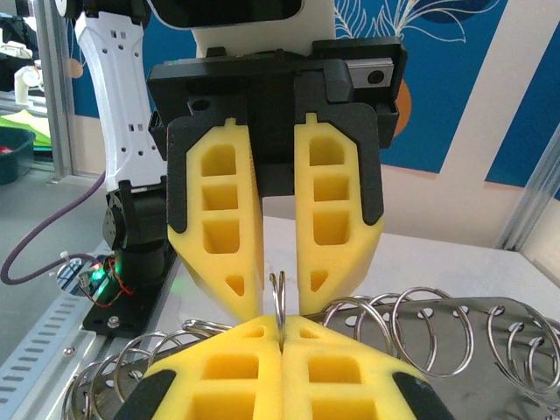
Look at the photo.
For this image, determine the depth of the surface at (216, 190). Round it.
~11 centimetres
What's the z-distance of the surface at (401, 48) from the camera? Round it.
~13 centimetres
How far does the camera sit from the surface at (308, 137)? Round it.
~11 centimetres
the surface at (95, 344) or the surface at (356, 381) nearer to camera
The surface at (356, 381)
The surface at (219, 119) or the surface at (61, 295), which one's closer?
The surface at (219, 119)
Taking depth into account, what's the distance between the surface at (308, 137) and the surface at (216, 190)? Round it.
~3 centimetres
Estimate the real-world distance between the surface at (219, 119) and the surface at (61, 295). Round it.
~43 centimetres
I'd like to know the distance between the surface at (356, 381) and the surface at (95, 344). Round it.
~39 centimetres
